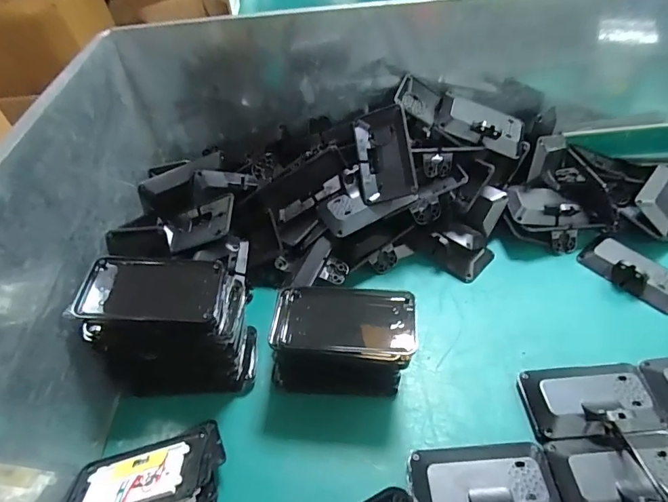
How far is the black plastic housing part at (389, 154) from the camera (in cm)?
70.0
